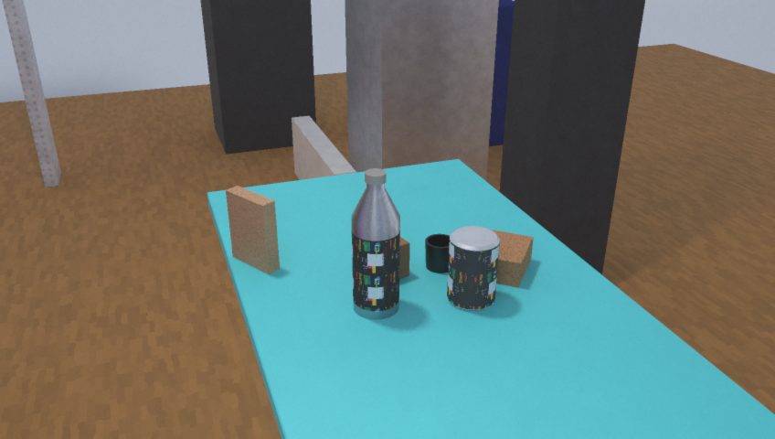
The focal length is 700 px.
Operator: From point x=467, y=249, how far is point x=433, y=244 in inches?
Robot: 6.8
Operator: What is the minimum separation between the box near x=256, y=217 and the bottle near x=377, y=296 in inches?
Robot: 6.4
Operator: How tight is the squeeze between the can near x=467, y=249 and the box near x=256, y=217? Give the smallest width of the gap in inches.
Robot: 11.2
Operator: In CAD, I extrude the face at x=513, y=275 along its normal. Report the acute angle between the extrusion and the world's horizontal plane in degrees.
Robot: 0
